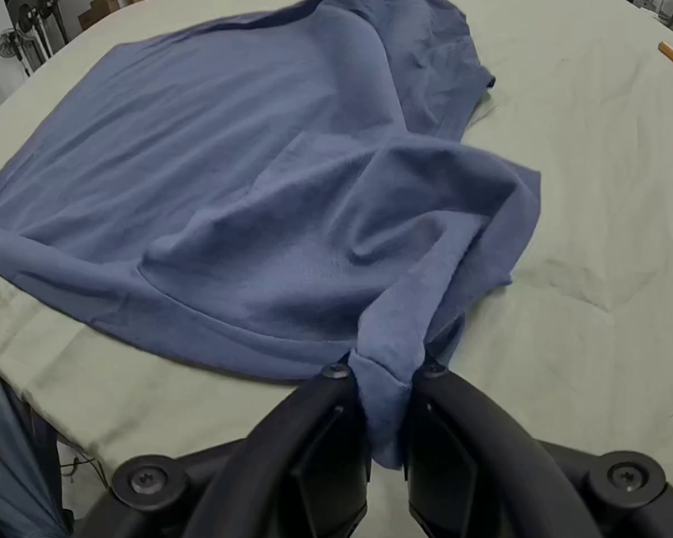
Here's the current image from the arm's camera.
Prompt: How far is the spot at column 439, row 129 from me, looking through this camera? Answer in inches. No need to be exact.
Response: 8 in

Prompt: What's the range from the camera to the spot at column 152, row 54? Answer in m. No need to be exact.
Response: 0.36 m

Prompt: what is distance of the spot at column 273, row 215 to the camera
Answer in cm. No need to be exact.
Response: 14 cm

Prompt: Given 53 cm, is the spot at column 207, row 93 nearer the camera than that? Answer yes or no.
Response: yes

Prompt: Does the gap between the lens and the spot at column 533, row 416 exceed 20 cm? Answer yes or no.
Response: no

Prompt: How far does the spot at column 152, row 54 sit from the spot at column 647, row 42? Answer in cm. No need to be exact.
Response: 84 cm

